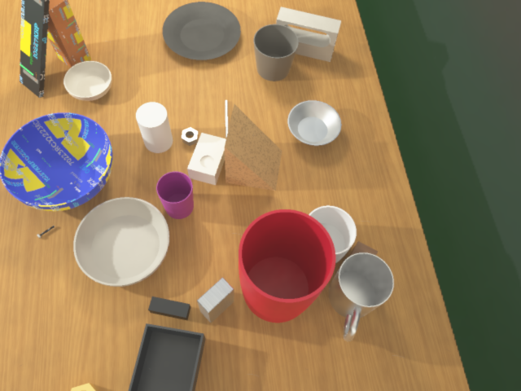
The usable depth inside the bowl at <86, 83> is 0.9 inches.
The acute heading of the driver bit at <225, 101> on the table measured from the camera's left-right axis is 87°.
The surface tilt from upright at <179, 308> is 90°.
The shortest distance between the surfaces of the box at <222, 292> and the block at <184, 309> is 0.6 inches.
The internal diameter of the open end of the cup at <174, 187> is 2.0 inches.
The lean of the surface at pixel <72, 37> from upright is 0°.
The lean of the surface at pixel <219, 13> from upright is 69°.
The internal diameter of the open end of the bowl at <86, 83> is 3.1 inches.
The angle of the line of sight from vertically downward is 26°.
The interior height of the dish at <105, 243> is 1.1 inches.
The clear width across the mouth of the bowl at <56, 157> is 6.4 inches.
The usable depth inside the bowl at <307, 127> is 0.8 inches.
